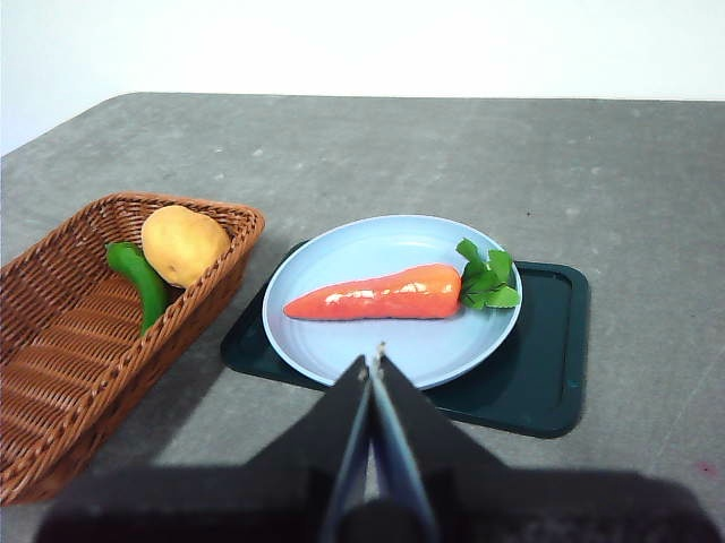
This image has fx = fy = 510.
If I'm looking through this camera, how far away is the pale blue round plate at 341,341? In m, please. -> That's 0.388 metres.
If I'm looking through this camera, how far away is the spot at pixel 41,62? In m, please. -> That's 0.970 metres.
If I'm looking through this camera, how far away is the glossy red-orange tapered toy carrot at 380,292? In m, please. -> That's 0.382 metres.
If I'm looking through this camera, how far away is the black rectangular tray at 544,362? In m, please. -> That's 0.355 metres.
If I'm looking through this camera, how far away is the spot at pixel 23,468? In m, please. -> That's 0.274 metres.
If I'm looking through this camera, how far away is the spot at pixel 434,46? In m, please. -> That's 0.711 metres.
